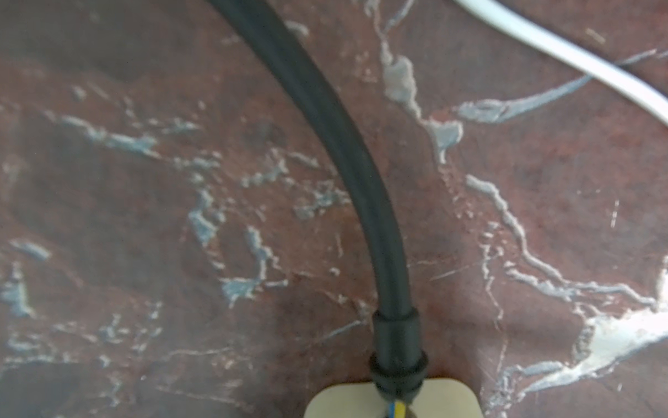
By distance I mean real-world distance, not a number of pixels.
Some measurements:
The spot at 30,45 and the spot at 458,227 are 88 mm apart.
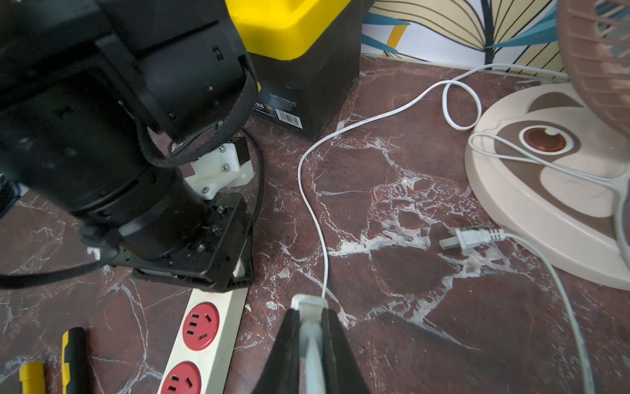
The spot at 120,226 and the spot at 251,38 are 174 mm apart.
